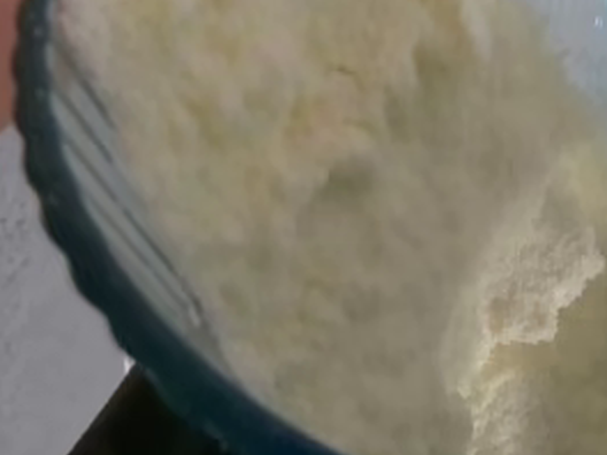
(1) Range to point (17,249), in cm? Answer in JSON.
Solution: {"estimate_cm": 31.7}
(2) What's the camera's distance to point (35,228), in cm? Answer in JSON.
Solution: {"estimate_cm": 32.1}
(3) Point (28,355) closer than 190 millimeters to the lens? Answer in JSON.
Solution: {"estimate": false}
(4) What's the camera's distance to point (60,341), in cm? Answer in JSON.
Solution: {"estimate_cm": 41.1}
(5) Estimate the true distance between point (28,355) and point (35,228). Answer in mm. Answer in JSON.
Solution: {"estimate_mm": 90}
